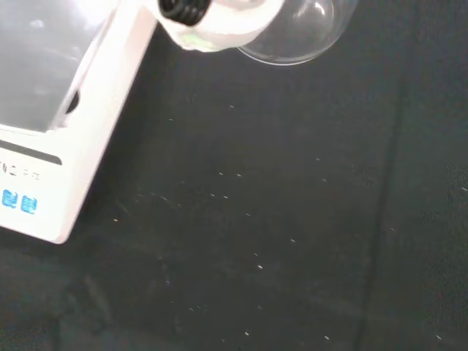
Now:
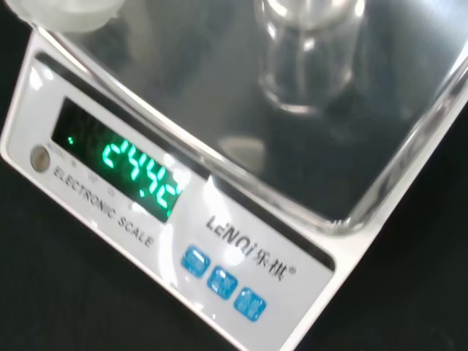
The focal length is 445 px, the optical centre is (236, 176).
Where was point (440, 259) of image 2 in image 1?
[145, 154]
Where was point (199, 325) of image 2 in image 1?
[11, 237]
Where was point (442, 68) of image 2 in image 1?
[83, 46]
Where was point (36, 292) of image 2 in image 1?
out of view
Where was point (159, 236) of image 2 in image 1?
out of view
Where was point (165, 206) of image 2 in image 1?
out of view
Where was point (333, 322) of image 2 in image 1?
[93, 208]
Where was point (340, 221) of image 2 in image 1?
[44, 130]
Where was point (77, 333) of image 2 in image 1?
out of view
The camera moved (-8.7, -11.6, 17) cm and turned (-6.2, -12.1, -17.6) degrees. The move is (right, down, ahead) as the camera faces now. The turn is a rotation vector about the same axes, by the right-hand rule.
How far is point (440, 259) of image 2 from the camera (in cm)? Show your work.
Match in image 1: (145, 154)
Lens distortion: small
With the camera's turn undone = (145, 154) rotated by (6.2, 12.1, 17.6) degrees = (256, 95)
Shift in x = 256 - 440 = -184 px
Pixels from centre = 256 - 236 = 20 px
Depth = (focal length × move right - pixels from centre × move ahead) / shift = (445 × (-8.7) - 20 × 17) / (-184) = (-3871.5 - 340) / (-184) = -4211.5 / (-184) = 22.9 cm
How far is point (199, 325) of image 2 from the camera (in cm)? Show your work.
Match in image 1: (11, 237)
Lens distortion: small
With the camera's turn undone = (11, 237) rotated by (6.2, 12.1, 17.6) degrees = (118, 135)
Shift in y = 135 - 325 = -190 px
Pixels from centre = 135 - 176 = -41 px
Depth = (focal length × move down - pixels from centre × move ahead) / shift = (445 × (-11.6) - (-41) × 17) / (-190) = (-5162 - (-697)) / (-190) = -4465 / (-190) = 23.5 cm
